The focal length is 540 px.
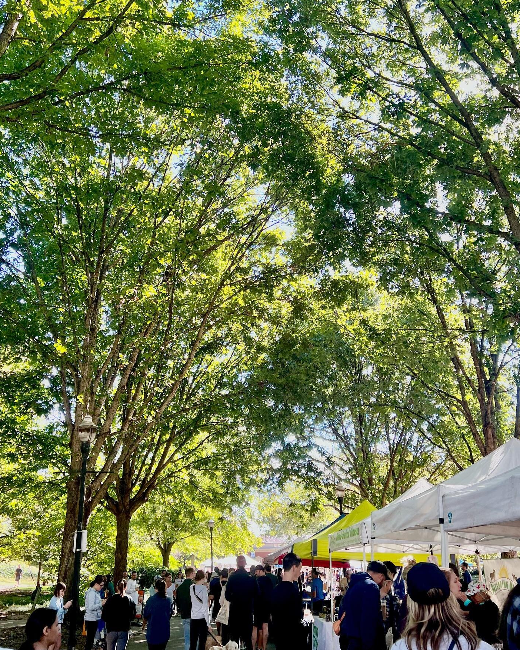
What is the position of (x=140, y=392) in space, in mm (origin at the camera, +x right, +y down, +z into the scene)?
(-3501, 1993, 15913)

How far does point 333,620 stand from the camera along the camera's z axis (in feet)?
35.8

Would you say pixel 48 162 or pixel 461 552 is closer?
pixel 48 162

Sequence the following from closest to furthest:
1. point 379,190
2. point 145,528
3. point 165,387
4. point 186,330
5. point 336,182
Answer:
point 379,190
point 336,182
point 186,330
point 165,387
point 145,528

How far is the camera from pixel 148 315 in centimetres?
1299

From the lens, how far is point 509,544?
10.5 m

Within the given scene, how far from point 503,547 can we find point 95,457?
9.75 metres

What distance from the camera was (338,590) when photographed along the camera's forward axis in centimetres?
1815

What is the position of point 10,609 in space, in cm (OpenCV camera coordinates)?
(-1226, 1396, 2653)

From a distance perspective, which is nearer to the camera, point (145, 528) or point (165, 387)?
point (165, 387)

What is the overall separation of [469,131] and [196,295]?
798cm

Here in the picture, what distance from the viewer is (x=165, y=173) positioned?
14284 mm

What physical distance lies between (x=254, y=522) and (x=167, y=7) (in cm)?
3793

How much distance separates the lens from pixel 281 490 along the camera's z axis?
21.7m

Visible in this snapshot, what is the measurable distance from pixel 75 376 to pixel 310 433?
505 inches

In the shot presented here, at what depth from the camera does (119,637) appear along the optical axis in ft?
29.5

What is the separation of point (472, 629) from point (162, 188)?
12.8 m

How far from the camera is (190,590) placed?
9079 mm

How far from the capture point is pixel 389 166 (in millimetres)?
10058

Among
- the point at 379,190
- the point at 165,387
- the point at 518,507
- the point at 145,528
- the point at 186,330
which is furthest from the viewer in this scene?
the point at 145,528

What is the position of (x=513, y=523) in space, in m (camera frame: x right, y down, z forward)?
(3.00, 2.34, 6.40)

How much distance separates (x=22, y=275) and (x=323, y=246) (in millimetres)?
8119

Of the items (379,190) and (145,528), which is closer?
(379,190)
